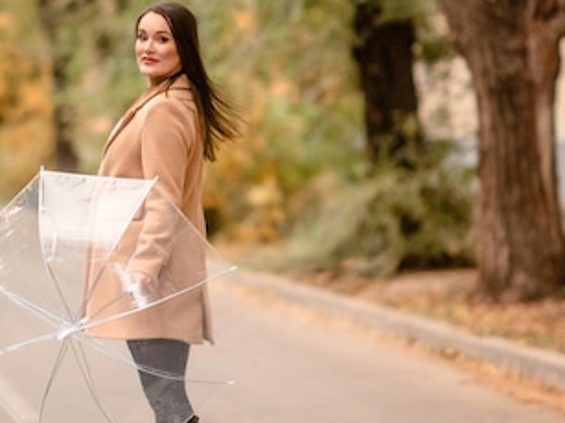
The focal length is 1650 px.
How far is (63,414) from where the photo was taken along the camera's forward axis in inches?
230

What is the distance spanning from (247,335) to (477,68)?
278cm

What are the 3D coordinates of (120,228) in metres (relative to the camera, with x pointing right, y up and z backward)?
(-0.55, -0.06, -5.61)

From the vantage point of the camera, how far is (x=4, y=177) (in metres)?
33.1

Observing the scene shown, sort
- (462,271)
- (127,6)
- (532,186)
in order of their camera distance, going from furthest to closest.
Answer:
(127,6), (462,271), (532,186)

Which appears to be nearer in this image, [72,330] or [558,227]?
[72,330]

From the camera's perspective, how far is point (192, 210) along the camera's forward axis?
583 cm

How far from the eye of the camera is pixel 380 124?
16.3 metres

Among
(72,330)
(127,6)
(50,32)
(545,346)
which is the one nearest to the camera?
(72,330)

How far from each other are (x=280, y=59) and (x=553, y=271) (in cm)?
508

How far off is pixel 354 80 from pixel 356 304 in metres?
3.62

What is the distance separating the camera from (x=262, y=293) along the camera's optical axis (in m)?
16.2

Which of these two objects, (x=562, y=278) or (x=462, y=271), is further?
(x=462, y=271)

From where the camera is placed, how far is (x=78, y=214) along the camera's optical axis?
5728mm

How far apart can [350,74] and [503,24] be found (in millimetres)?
4020

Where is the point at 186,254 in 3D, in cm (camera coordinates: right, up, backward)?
(-33, -15, -564)

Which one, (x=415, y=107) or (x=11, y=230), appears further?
(x=415, y=107)

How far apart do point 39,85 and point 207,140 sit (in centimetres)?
2738

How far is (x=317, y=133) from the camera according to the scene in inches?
684

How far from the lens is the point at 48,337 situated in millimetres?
5758

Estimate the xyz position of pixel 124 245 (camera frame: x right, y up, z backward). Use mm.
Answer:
(-538, -116, -5606)

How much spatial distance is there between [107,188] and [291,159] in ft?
46.0

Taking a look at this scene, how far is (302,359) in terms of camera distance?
11.8m
